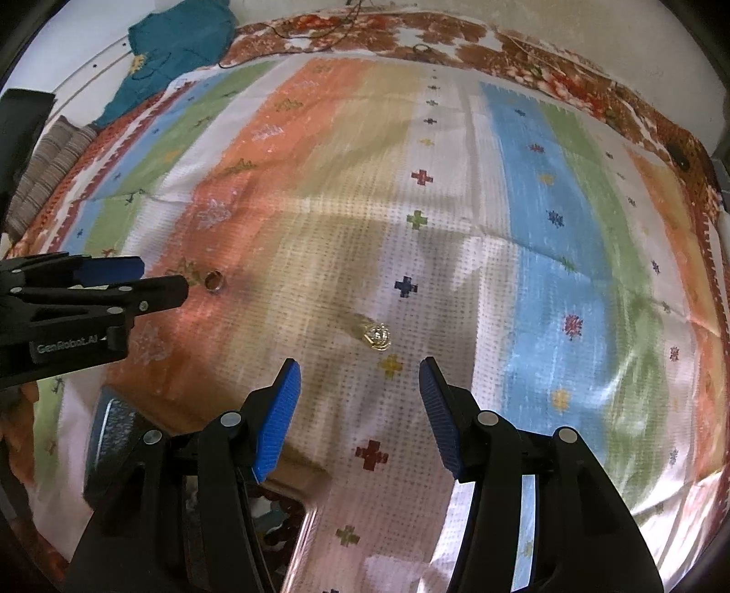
the spot at column 330, row 262 depth estimate - 21 cm
farther one between the spot at column 310, row 498 and the spot at column 221, row 467 - The spot at column 310, row 498
the spot at column 294, row 427 → the spot at column 481, row 387 length - 12 cm
greater camera distance (the spot at column 481, row 387, the spot at column 252, row 185) - The spot at column 252, row 185
Distance (the spot at column 310, row 498, the spot at column 252, row 185) - 26 cm
